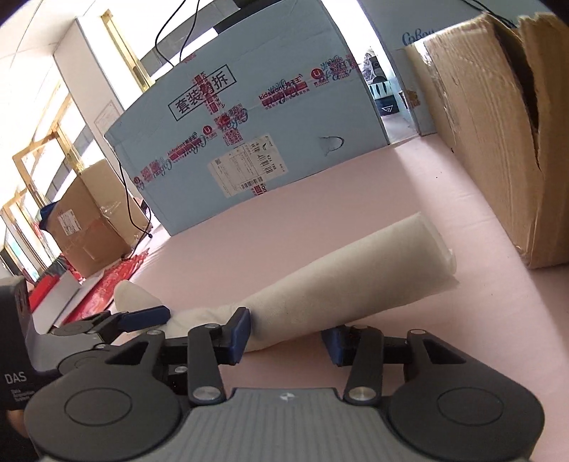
Input: Is the point at (317, 146) at a shallower depth than the point at (79, 126)? (yes/no)
Output: yes
Input: Find the difference in distance from the camera, the point at (132, 176) versus the point at (245, 384). Use inches.
Output: 12.2 inches
Input: Range to the point at (387, 114), in inches?
Output: 19.9 inches
Input: Can you tell me which is farther away, the point at (400, 332) or the point at (180, 302)?
Output: the point at (180, 302)
Input: how far apart the point at (79, 126) and the point at (132, 176)
Use inches.
Output: 122.1 inches
Input: What distance separates the point at (245, 384) from the point at (400, 332), in inches?
Output: 4.0 inches
